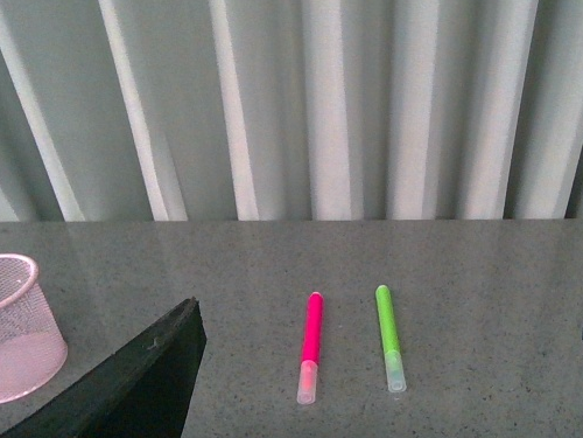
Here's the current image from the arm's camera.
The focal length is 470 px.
From the camera's view, which of the two is not the leftmost: the cup at <12, 327> or the pink pen at <310, 346>?
the pink pen

For someone standing across from the camera and looking straight back at it, is the pink pen at <310, 346> to the left or right of the cup at <12, 327>?
left

